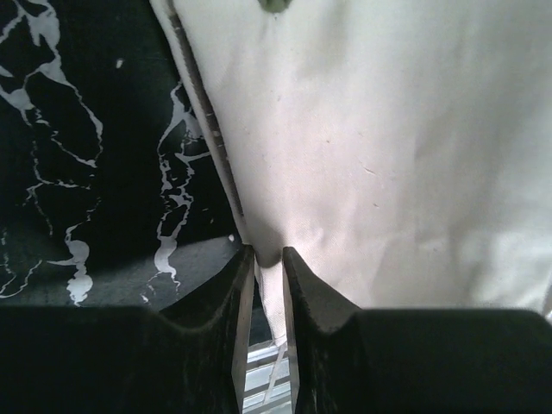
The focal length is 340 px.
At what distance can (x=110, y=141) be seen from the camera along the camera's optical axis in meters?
0.112

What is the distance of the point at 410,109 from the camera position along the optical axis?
146 mm

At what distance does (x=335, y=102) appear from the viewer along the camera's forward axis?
5.09 inches

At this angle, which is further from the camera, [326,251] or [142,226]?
[326,251]

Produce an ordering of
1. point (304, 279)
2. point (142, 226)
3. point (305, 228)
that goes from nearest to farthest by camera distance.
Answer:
point (304, 279), point (142, 226), point (305, 228)

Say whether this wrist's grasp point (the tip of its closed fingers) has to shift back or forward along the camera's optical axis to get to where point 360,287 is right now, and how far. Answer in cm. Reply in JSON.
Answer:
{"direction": "forward", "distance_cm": 4.8}

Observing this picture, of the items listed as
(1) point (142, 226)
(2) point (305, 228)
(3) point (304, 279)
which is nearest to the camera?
(3) point (304, 279)

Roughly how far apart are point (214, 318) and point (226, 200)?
8.4 centimetres

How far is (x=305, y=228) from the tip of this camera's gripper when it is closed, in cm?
2.2

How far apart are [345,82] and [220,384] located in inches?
4.29

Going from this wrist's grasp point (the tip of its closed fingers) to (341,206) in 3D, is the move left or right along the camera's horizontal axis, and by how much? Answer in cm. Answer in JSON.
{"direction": "right", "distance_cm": 3.5}

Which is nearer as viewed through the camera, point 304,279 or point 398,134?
point 304,279

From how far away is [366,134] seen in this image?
144 millimetres

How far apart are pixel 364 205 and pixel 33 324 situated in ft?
0.490

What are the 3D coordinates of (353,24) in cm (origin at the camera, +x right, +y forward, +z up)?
(2.9, 11.6, 6.4)

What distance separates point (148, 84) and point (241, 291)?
0.240ft

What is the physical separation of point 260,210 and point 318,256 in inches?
1.96

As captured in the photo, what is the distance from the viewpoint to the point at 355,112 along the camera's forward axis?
0.445 ft

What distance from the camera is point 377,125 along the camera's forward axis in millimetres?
144

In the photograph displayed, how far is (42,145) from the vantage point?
0.102m

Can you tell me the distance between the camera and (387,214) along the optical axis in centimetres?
17.2

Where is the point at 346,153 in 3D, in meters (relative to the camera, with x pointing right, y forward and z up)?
(0.033, 0.145, 0.024)

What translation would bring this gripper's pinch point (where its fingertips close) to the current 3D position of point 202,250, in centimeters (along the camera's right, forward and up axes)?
(-3.0, 0.5, 0.0)

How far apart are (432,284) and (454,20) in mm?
146

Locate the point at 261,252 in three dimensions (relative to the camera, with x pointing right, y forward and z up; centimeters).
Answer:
(-0.3, 15.3, -1.9)

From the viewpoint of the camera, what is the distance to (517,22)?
0.134 metres

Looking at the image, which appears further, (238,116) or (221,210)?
(221,210)
